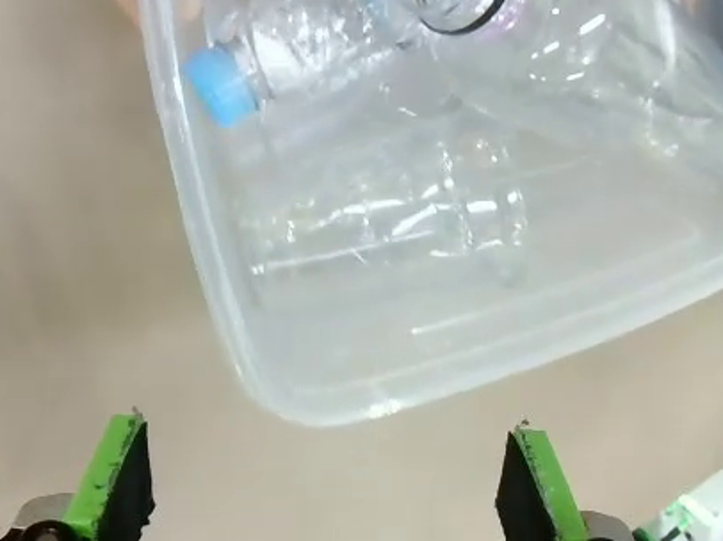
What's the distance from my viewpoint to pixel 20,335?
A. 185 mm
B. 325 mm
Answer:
B.
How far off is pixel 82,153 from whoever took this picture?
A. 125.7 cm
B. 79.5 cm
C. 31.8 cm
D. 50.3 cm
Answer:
C.
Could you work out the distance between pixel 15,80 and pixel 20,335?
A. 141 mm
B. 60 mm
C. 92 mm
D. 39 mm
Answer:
A.
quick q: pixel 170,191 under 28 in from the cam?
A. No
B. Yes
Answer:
B.
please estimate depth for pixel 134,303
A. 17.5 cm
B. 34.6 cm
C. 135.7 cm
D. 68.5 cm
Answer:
B.
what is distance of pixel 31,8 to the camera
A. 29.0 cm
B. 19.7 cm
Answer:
A.
